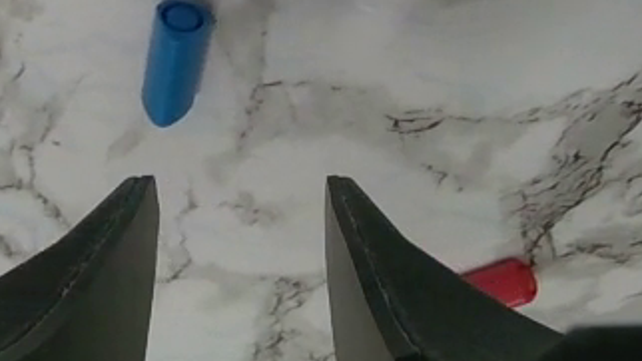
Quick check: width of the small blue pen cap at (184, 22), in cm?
1.3 centimetres

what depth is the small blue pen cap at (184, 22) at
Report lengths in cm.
17.2 centimetres

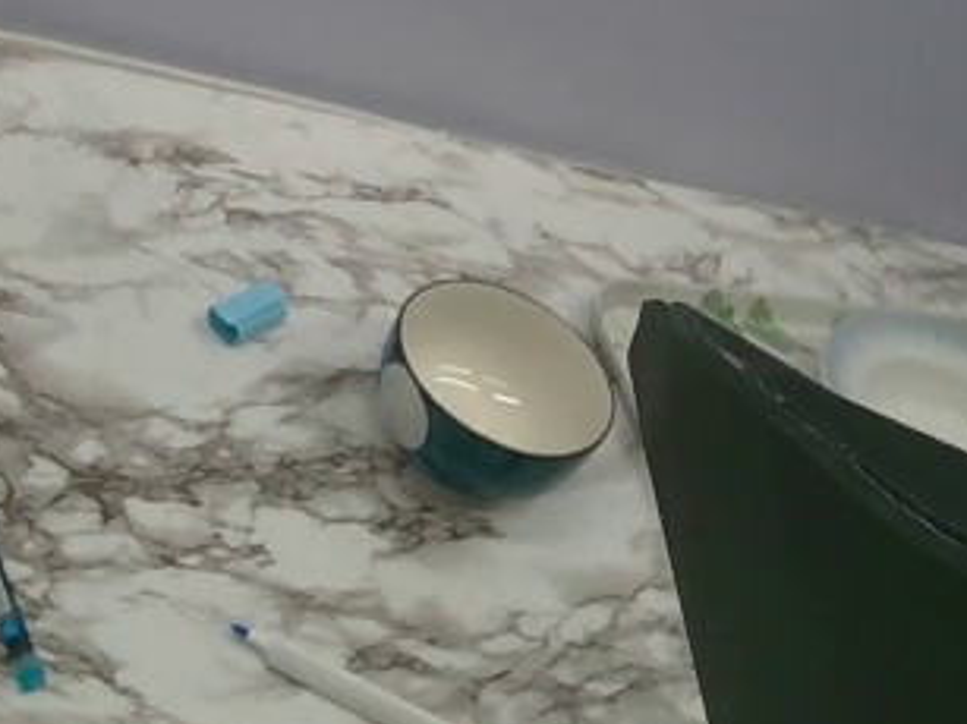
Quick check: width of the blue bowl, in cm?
11.1 centimetres

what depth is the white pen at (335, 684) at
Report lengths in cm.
49.3 centimetres

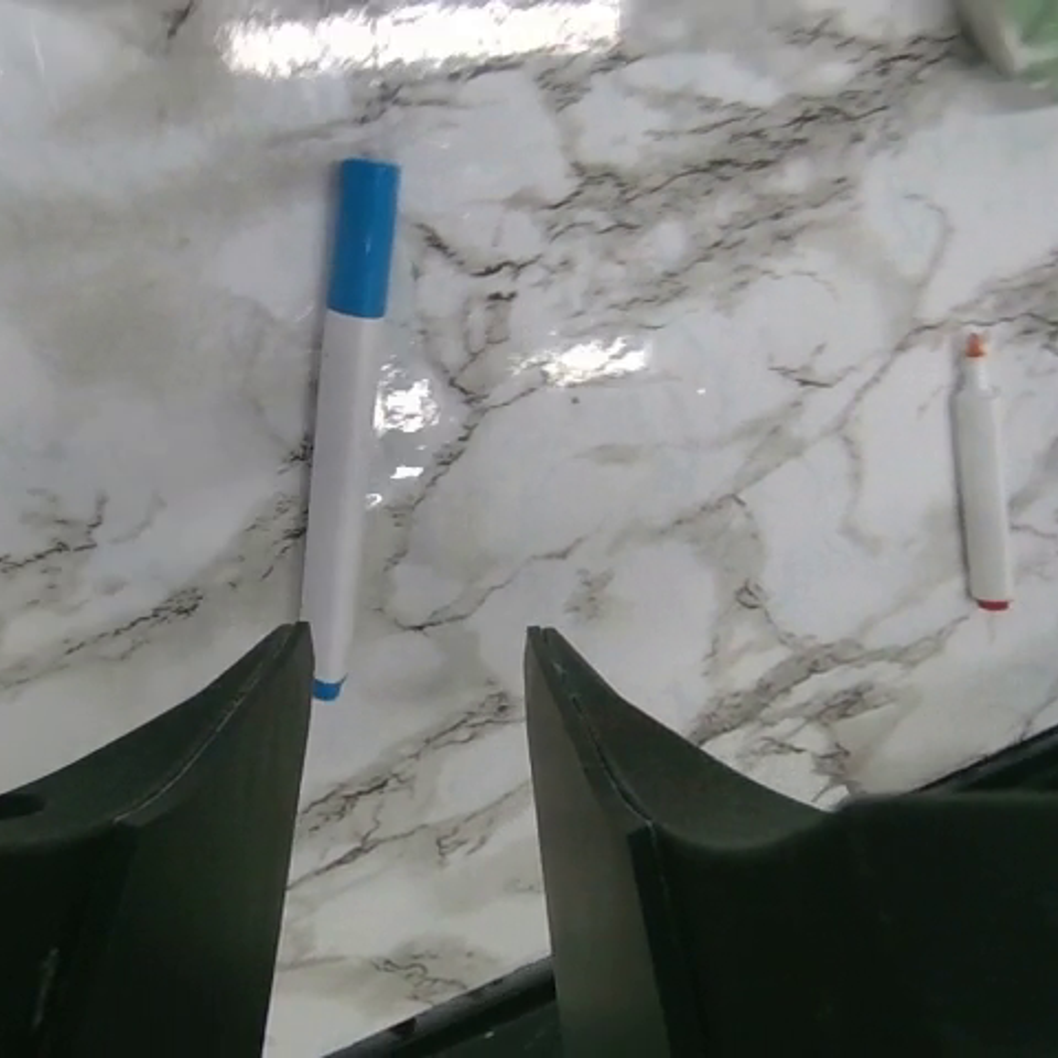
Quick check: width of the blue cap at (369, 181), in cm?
1.1 centimetres

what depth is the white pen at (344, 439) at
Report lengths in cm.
19.1 centimetres

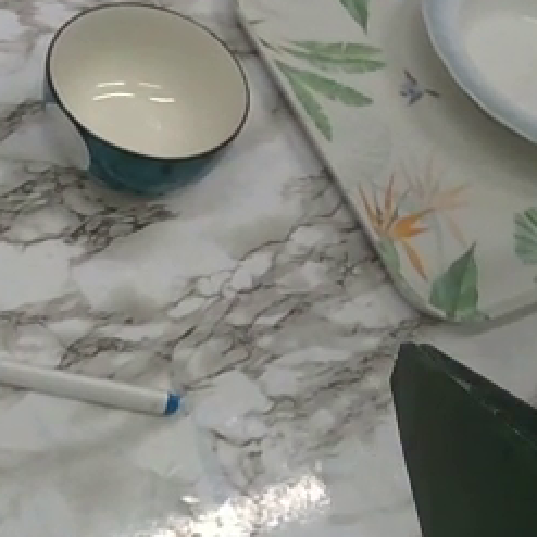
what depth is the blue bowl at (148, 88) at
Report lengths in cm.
51.0 centimetres

